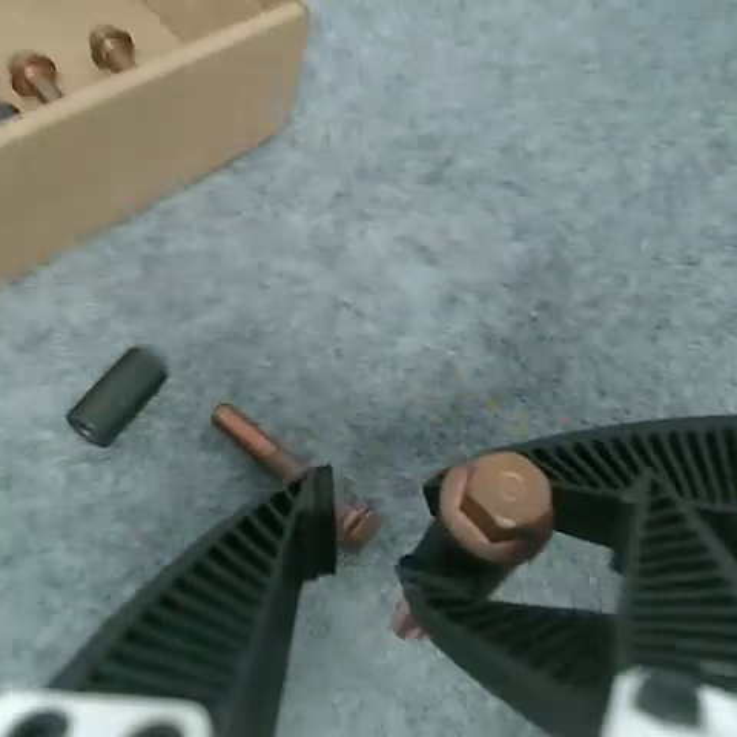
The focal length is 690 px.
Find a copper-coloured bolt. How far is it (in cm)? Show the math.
Pixel: (112, 46)
Edge pixels: (91, 48), (134, 48)
Size in the image = 134 − 91 = 43 px
Actual size ≈ 1.9 cm
Depth = focal length × actual size / size in the image = 690 × 1.9 / 43 = 30.5 cm
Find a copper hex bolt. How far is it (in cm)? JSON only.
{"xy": [358, 521], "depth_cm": 25.2}
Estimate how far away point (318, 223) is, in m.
0.324
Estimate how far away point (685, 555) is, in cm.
9.8
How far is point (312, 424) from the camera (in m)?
0.277
